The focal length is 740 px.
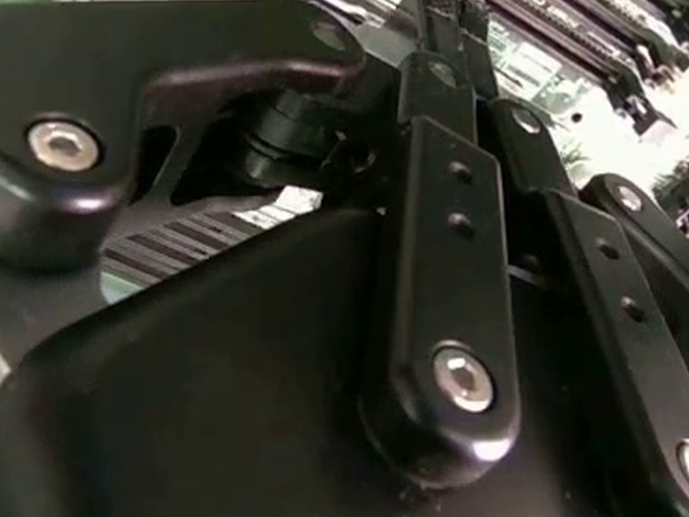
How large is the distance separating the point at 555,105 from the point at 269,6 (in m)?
0.091

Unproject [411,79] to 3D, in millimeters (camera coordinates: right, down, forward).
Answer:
(11, -29, 118)

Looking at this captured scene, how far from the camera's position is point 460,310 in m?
0.077

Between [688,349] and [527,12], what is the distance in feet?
0.283

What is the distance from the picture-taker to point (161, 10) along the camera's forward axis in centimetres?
10.0

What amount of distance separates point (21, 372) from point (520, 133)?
91 millimetres

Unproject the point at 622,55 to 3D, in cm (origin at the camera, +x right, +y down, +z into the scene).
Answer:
(6.4, -4.7, 16.4)

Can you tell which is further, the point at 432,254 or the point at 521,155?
the point at 521,155

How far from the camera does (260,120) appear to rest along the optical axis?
112mm

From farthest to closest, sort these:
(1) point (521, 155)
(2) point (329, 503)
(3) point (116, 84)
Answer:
(1) point (521, 155)
(3) point (116, 84)
(2) point (329, 503)

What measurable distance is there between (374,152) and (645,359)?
0.165 ft

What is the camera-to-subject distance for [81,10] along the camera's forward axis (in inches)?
3.62

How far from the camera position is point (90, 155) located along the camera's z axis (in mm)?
77

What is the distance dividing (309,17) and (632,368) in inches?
2.86

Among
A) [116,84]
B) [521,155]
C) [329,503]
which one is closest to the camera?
[329,503]

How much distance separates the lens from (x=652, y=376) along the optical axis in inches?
3.29

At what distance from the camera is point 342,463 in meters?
0.067

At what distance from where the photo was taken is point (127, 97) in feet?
0.278

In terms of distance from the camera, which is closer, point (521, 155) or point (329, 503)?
point (329, 503)

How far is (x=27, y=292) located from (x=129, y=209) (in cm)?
2.6

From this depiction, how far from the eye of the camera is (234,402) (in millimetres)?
66

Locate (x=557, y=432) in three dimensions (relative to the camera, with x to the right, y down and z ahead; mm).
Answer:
(23, 19, 81)

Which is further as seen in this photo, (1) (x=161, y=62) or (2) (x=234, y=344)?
(1) (x=161, y=62)
